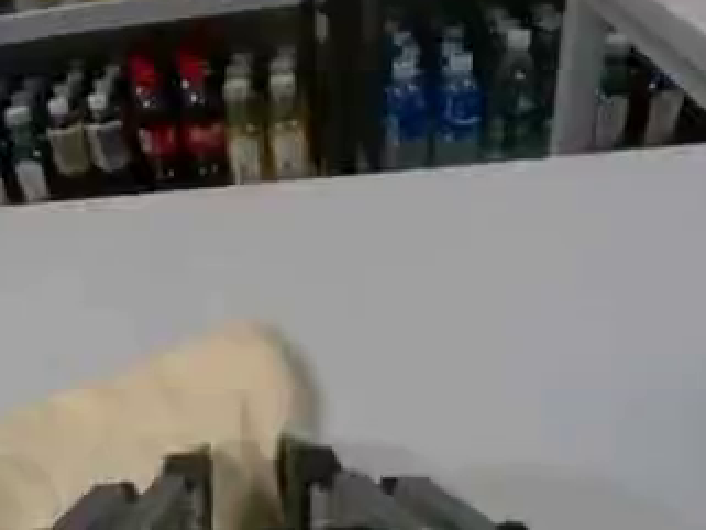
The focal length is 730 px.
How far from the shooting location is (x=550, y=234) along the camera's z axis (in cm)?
28.6

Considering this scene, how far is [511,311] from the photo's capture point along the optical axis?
0.251 metres

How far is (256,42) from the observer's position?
3.657ft

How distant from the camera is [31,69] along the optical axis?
3.585 ft
